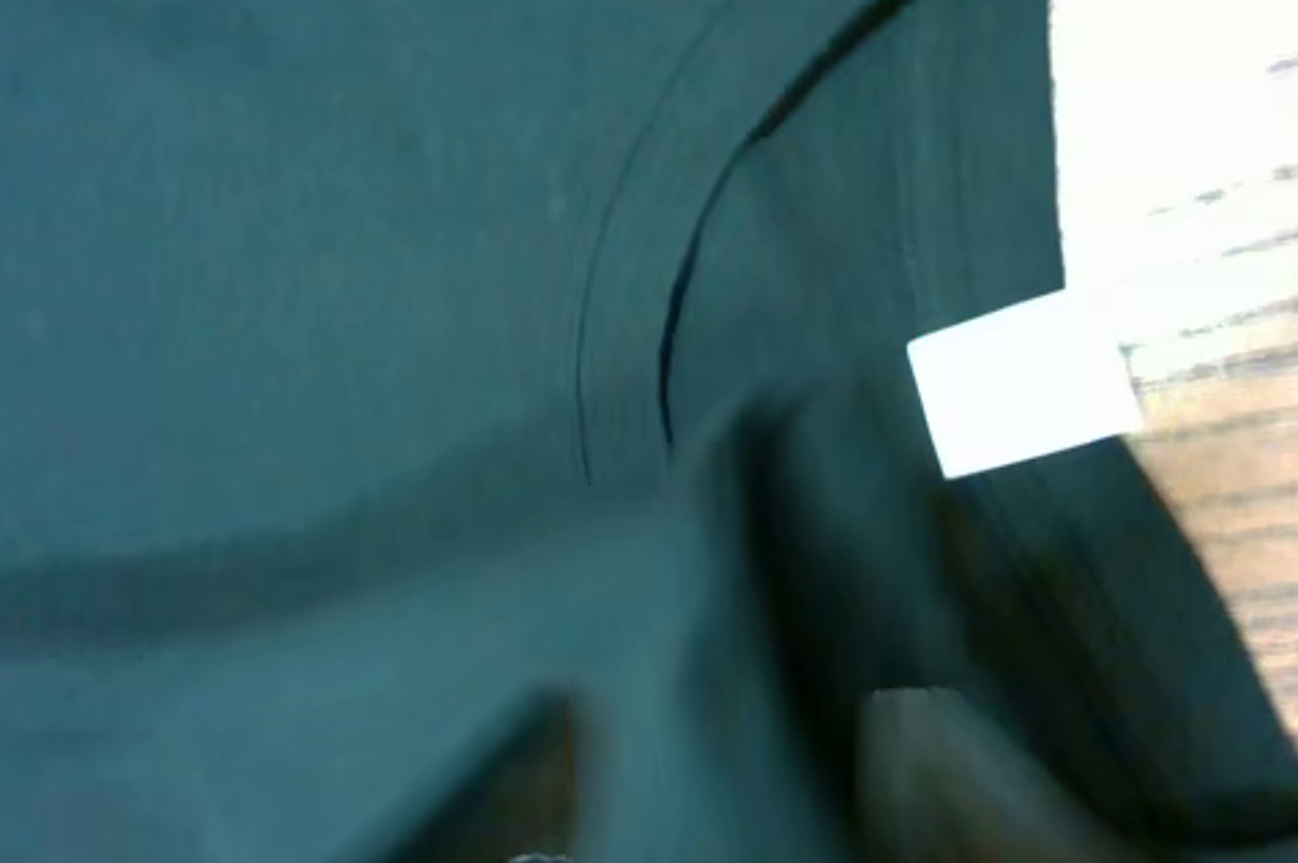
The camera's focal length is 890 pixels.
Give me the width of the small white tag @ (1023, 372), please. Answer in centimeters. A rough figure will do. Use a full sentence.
The real-world width of the small white tag @ (1023, 372) is close to 4 centimeters.

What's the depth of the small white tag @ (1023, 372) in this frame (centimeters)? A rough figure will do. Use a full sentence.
The estimated depth of the small white tag @ (1023, 372) from the camera is 17 centimeters.

